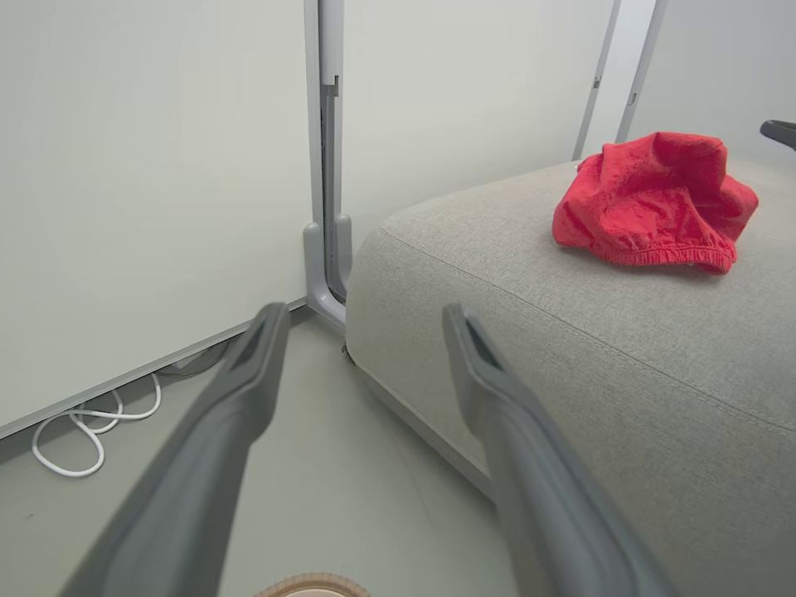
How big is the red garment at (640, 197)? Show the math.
True size ≈ 17.7 cm
Edges: (567, 191), (754, 208)
Apparent size = √((754 - 567)² + (208 - 191)²) = 188 px
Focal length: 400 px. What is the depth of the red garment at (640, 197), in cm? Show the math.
Distance from the camera = focal length × true size / apparent size = 400 × 17.7 / 188 = 37.7 cm
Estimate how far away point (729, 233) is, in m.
0.396
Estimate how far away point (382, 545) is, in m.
0.510
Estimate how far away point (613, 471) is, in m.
0.335
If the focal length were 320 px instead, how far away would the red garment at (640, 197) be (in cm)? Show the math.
Distance from the camera = focal length × true size / apparent size = 320 × 17.7 / 188 = 30.1 cm
